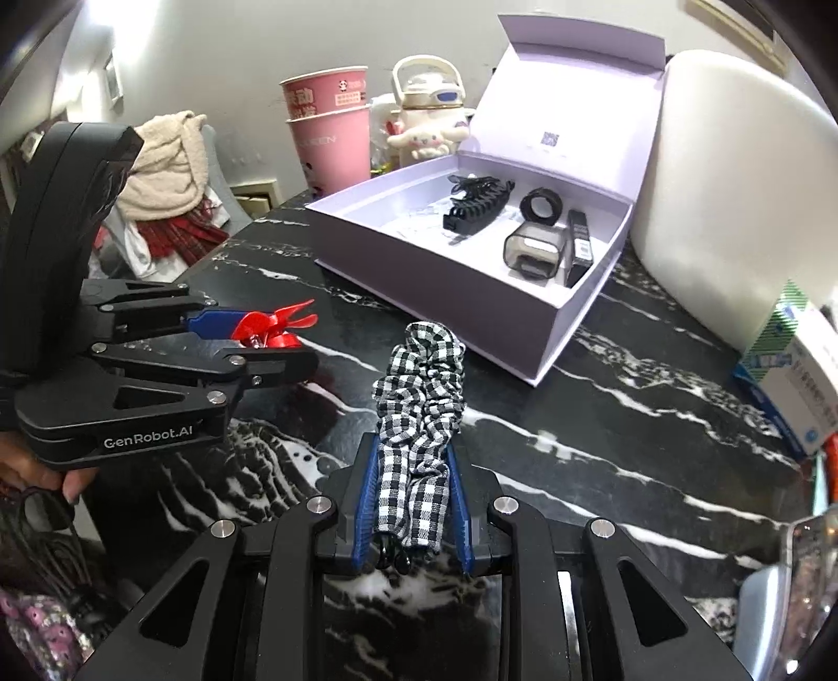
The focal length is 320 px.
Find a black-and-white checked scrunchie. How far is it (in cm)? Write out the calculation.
Location: (419, 397)
Edge pixels: (378, 436), (452, 436)
Size in pixels = 452 - 378 = 74 px
True size ≈ 2.6 cm
Depth = focal length · true size / size in pixels = 320 · 2.6 / 74 = 11.2 cm
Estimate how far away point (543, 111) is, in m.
0.273
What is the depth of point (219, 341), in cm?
22.5
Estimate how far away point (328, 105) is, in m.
0.213
